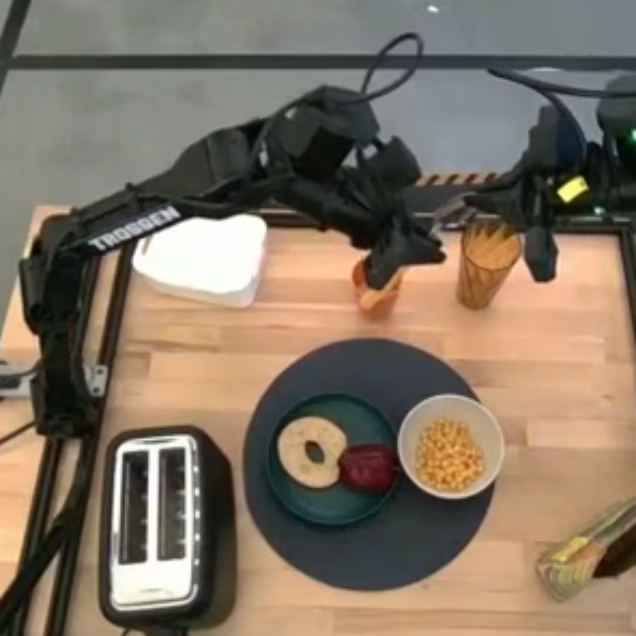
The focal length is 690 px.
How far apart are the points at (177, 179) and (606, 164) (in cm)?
39.9
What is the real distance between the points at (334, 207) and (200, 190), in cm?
13.3
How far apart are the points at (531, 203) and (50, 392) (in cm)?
64.7
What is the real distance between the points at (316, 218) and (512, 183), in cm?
20.1
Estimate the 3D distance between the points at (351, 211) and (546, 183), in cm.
19.4
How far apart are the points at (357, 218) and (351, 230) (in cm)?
1.7
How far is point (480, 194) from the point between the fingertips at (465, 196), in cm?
2.1
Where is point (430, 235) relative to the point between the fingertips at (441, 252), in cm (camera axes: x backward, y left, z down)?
0.1, 1.2, -1.9
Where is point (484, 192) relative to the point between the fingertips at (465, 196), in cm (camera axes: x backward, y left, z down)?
1.9, -1.7, -0.1
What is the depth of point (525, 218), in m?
0.67
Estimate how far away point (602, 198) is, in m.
0.64
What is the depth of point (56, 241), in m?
0.65
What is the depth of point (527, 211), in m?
0.66
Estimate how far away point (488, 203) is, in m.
0.70
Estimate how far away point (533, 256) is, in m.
0.62
